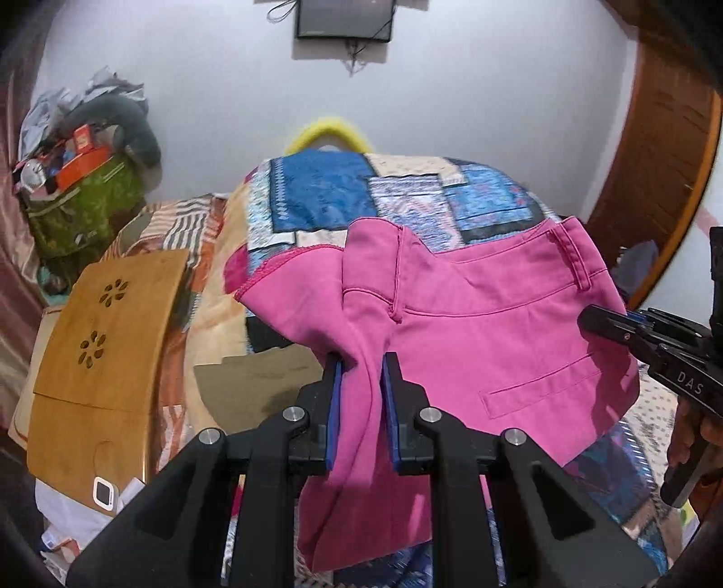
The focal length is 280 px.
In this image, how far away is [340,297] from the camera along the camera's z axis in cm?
12.6

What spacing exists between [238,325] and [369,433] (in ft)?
1.012

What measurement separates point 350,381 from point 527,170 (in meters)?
1.936

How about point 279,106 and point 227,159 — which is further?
point 227,159

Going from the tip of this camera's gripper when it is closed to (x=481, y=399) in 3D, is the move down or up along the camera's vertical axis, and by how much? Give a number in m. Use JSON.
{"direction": "down", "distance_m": 0.023}

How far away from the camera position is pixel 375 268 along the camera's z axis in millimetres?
138

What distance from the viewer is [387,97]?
1072mm

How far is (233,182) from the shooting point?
1223 millimetres

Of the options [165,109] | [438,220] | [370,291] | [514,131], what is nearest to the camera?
[370,291]

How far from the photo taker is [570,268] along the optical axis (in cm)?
15.3

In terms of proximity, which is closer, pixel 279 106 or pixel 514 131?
pixel 279 106

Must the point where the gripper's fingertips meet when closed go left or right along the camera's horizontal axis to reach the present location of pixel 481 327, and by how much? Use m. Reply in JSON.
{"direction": "right", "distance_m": 0.073}

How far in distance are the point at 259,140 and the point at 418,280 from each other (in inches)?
51.25

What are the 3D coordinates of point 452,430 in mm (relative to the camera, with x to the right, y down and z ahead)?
(26, 40, 71)

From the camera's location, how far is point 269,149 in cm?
115.5

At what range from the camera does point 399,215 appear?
1.779ft

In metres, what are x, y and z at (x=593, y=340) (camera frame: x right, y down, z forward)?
(0.158, 0.034, 0.140)

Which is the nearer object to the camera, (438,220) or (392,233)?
(392,233)

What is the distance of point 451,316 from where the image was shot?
0.505ft

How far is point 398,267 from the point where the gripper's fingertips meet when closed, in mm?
51

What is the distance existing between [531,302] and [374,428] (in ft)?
0.439

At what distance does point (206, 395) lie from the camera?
24.9cm

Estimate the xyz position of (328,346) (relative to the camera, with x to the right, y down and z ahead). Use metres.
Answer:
(-0.014, 0.023, 0.114)

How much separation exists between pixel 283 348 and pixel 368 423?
0.798 ft

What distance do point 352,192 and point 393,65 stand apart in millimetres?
945

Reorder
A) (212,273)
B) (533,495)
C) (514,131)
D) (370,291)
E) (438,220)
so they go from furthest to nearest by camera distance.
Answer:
(514,131), (438,220), (212,273), (370,291), (533,495)

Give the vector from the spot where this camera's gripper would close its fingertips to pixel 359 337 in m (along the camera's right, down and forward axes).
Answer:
(-0.001, -0.015, -0.008)
